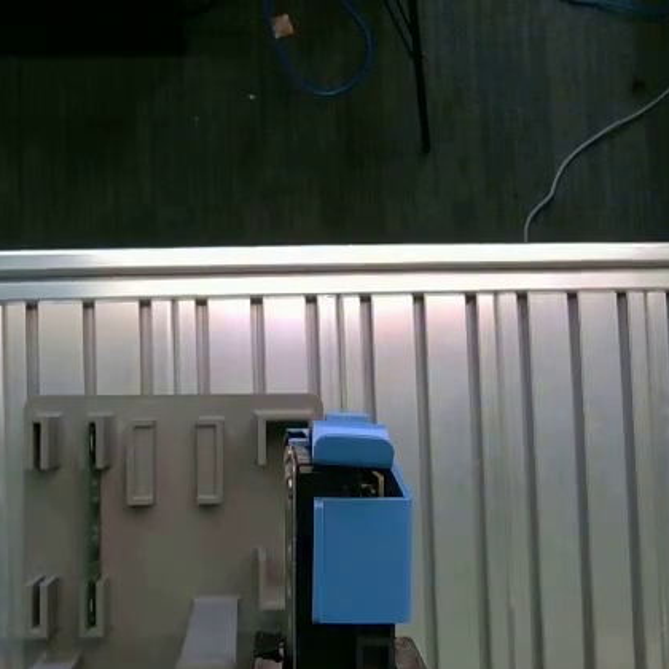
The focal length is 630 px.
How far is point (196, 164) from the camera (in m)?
1.259
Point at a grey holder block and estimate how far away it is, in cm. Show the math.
Position in the image: (207, 665)
Endpoints: (179, 657), (236, 658)
Apparent size = sqrt((236 - 179)**2 + (658 - 657)**2) = 57 px
True size ~ 2.9 cm
Depth = focal length * true size / apparent size = 630 * 2.9 / 57 = 32.1 cm
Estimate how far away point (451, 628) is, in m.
0.457
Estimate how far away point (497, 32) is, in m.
1.328
